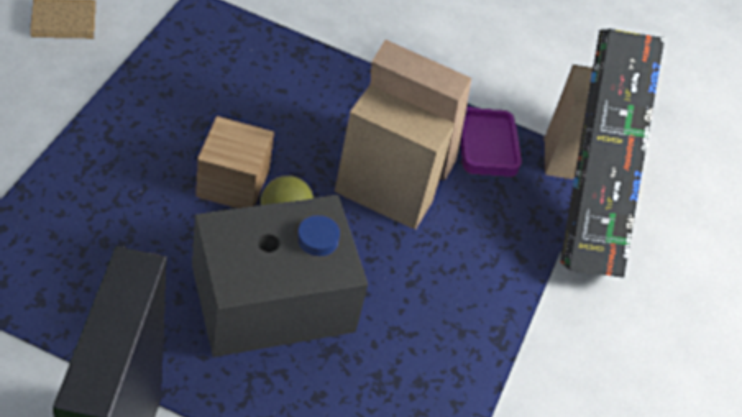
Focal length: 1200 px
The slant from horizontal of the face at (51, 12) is 0 deg.
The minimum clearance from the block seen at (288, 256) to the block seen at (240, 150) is 1.7 inches.
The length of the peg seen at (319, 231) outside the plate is 0.4 inches.
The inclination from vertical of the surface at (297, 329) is 0 deg.
